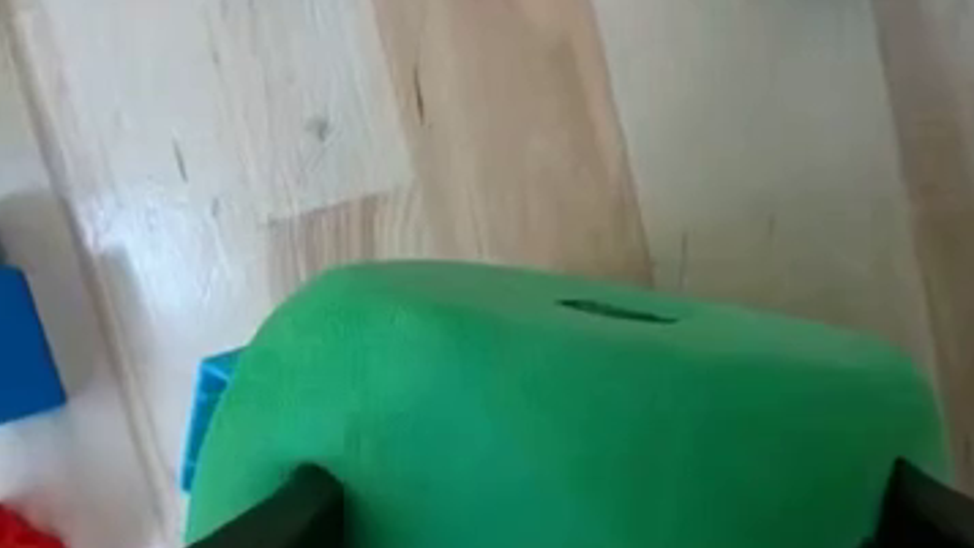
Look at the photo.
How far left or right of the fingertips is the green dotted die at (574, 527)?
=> It comes to 6 mm to the left.
